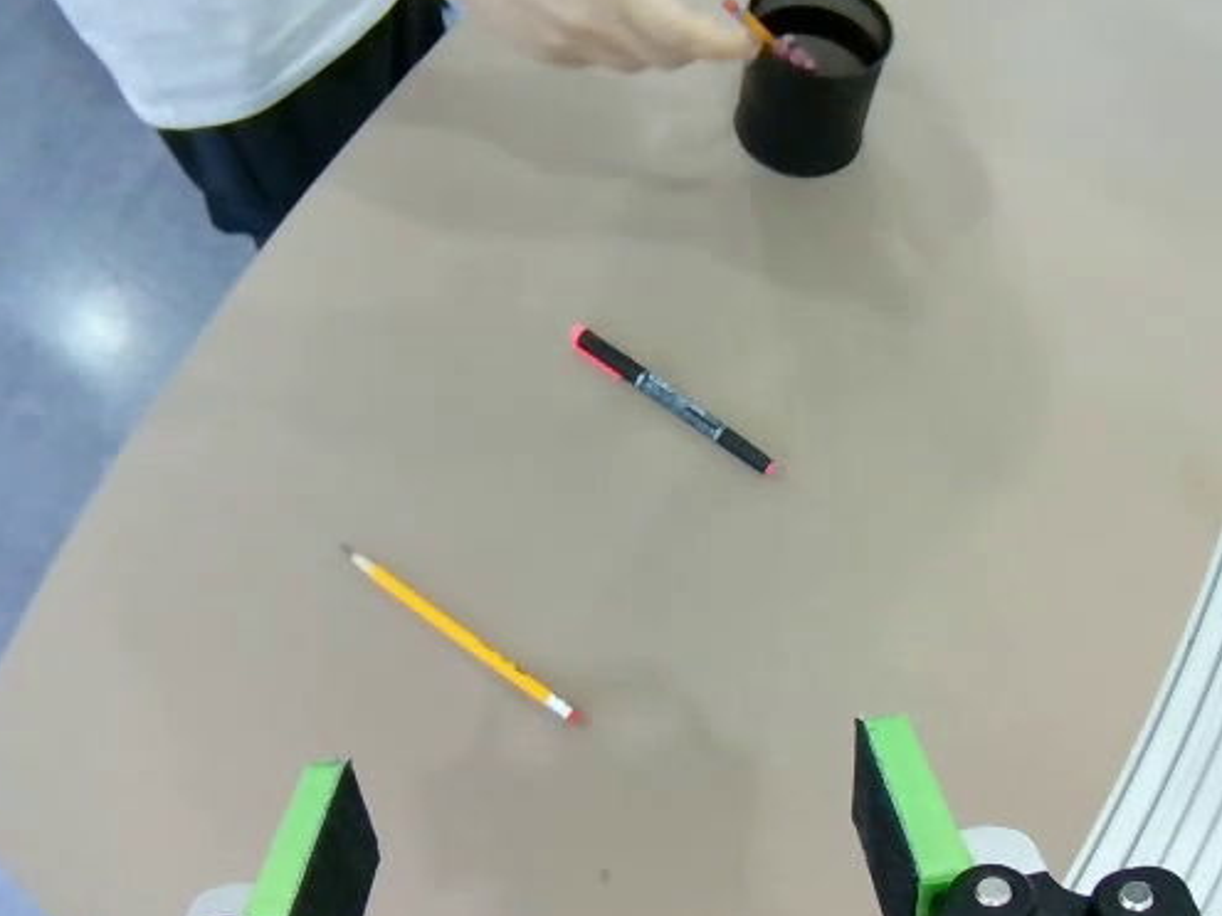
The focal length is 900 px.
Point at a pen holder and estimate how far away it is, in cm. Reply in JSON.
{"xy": [798, 117], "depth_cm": 46.1}
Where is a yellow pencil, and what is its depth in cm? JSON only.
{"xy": [529, 685], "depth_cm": 45.7}
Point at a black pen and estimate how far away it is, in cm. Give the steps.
Pixel: (583, 339)
Opposite edges: (573, 334), (777, 469)
Span in the image = √((777 - 573)² + (469 - 334)²) = 245 px
True span ≈ 13.5 cm
Distance from the camera = focal length · true span / span in the image = 900 · 13.5 / 245 = 49.6 cm
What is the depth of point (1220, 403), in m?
0.47
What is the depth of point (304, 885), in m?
0.12
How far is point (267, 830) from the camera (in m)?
0.46
